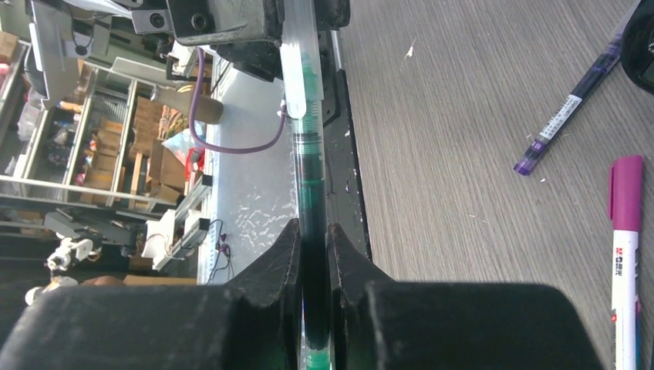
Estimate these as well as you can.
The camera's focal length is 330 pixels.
**Which one is closer up, the surface at (x=633, y=267) or the surface at (x=161, y=31)?**
The surface at (x=161, y=31)

**Report the depth difference of the surface at (x=137, y=128) with respect to the surface at (x=556, y=237). (in m) A rough figure will do.**
3.49 m

**Figure out the depth difference between the surface at (x=144, y=159) and the closer surface at (x=286, y=183)
(in m) A rough figure will do.**
3.07 m

